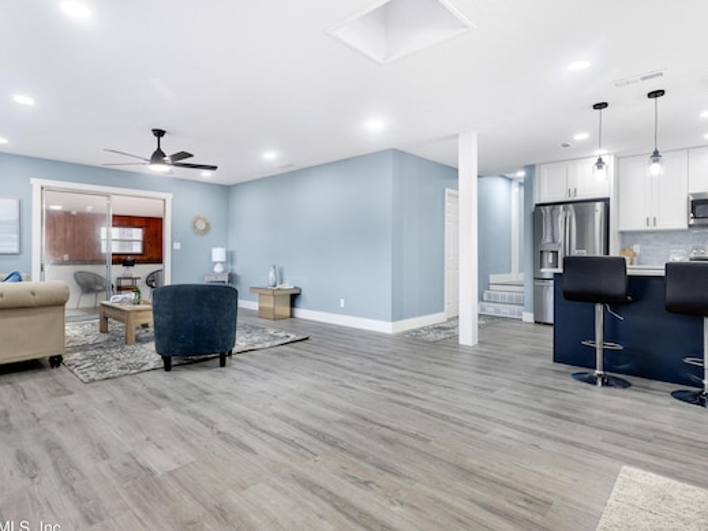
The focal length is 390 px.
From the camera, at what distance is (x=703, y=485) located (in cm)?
198

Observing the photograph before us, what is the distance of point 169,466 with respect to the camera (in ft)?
6.87

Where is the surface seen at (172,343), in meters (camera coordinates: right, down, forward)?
(-1.74, 0.74, 3.74)

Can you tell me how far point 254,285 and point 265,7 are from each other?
6.20 meters

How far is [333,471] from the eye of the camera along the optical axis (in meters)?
2.07

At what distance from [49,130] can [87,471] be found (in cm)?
467

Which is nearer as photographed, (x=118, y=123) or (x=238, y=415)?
(x=238, y=415)

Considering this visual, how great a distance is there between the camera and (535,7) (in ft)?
7.99

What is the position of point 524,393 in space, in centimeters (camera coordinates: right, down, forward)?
(140, 105, 328)

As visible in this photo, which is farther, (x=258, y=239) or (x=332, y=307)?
(x=258, y=239)

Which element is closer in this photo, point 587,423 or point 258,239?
point 587,423

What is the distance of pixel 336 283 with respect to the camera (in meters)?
6.50

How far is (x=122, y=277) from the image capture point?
7659 mm

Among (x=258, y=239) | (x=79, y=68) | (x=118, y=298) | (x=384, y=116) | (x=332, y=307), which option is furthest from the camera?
(x=258, y=239)

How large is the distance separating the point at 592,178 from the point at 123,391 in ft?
22.0

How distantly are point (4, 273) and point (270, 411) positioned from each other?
571 centimetres

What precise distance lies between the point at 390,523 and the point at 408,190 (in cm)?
495

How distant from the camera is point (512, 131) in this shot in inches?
195

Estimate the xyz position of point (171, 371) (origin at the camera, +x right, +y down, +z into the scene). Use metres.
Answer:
(-1.77, 1.03, 3.79)

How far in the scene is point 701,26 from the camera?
264cm

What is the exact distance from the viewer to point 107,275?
288 inches

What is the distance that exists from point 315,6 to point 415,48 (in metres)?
0.87

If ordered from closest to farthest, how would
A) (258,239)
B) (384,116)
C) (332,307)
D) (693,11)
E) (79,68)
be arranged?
1. (693,11)
2. (79,68)
3. (384,116)
4. (332,307)
5. (258,239)
